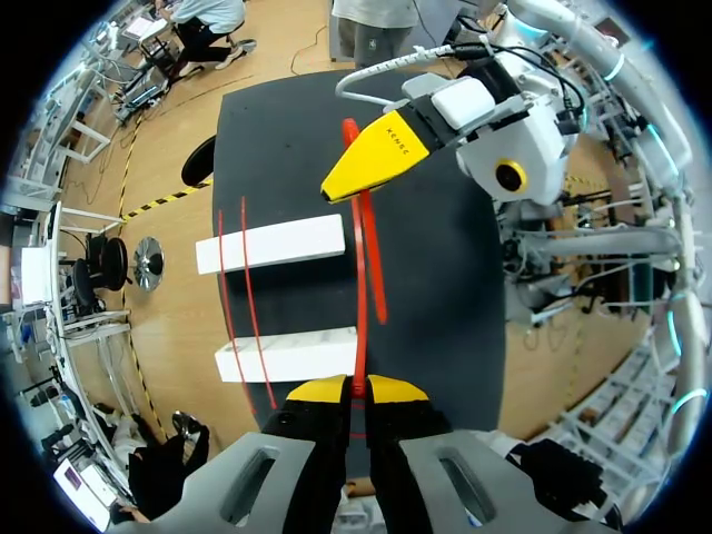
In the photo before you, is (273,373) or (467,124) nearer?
(467,124)

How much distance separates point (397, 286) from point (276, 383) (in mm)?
358

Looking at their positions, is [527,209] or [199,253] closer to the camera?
[199,253]

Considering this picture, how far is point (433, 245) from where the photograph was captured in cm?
51.0

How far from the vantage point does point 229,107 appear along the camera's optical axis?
1.489 ft

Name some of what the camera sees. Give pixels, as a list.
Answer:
- red tape [362,323]

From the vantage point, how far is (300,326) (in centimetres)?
49.0

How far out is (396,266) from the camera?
1.655ft

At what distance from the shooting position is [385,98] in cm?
48.7

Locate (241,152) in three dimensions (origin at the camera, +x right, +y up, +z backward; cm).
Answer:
(-29.0, 29.8, -46.5)

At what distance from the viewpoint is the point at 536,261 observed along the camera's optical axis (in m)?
1.103

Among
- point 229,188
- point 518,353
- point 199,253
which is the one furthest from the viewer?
point 518,353

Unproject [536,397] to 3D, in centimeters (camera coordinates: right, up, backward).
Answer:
(154.4, -107.8, -143.2)

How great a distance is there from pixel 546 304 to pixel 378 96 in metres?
1.203

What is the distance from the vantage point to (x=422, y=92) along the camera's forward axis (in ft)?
0.305

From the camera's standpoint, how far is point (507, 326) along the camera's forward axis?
54.57 inches

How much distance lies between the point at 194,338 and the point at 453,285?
1.502 metres

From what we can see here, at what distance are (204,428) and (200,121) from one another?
219.3cm
